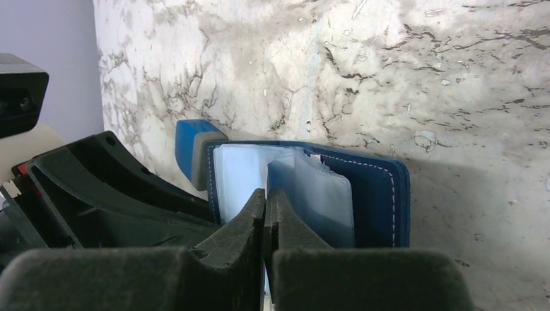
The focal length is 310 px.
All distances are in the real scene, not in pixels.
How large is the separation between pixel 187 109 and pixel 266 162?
0.134m

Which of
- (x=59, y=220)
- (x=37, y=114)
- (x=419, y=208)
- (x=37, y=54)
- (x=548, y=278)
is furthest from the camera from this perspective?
(x=37, y=54)

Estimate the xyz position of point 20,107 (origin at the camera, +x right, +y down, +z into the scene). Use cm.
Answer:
(-15.2, -2.9, 18.5)

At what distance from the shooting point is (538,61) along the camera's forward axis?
0.276 ft

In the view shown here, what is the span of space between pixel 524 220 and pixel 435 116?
0.140ft

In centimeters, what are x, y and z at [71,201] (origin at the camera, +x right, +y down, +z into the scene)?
(-11.7, 2.6, 17.7)

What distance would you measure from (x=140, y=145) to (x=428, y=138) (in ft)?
1.223

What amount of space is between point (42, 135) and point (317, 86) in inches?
7.27

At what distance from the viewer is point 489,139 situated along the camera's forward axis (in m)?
0.096

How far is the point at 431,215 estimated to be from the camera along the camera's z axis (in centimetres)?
11.4

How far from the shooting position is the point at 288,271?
3.2 centimetres

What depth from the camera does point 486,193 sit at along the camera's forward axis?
98 millimetres

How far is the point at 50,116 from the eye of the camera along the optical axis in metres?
0.547

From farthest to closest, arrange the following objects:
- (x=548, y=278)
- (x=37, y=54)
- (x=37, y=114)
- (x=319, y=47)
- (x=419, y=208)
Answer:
(x=37, y=54)
(x=37, y=114)
(x=319, y=47)
(x=419, y=208)
(x=548, y=278)

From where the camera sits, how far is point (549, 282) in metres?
0.088

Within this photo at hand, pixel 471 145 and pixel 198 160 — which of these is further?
pixel 198 160

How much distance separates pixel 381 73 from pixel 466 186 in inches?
2.11

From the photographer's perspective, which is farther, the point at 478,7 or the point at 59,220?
the point at 59,220

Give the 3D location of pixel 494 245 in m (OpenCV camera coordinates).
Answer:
(0.073, 0.030, 0.098)

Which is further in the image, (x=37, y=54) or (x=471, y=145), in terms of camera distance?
(x=37, y=54)

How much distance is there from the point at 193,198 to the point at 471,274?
168 mm

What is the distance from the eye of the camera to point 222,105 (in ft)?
0.737

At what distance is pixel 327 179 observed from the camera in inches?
5.10
